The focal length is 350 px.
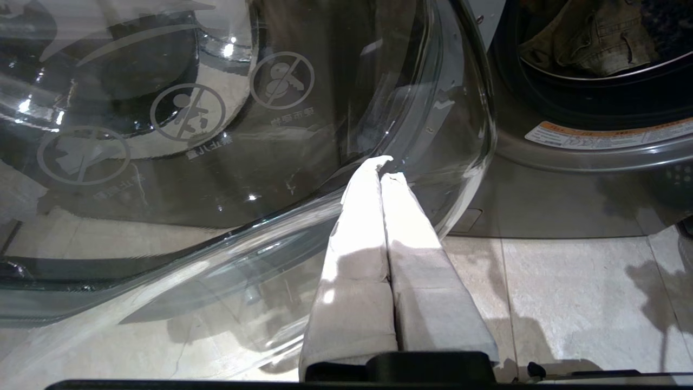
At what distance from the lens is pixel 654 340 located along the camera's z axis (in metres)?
0.691

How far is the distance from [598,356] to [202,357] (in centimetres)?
78.3

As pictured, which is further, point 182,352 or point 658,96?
point 182,352

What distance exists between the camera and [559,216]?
693mm

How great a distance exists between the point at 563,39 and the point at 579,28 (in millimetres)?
24

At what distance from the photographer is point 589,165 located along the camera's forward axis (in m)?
0.553

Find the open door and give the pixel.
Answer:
(270, 178)

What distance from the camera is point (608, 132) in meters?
0.525

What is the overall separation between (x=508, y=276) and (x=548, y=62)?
43.9 cm

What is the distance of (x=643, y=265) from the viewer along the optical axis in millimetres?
763

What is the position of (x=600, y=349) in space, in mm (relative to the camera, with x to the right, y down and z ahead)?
(504, 293, 687)

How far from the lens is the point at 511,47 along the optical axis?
0.412 metres

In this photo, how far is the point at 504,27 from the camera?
1.281 feet

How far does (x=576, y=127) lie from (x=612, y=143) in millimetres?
72

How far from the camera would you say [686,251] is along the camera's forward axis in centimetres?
77.4

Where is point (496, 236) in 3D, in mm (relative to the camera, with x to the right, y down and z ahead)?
(339, 81, 784)
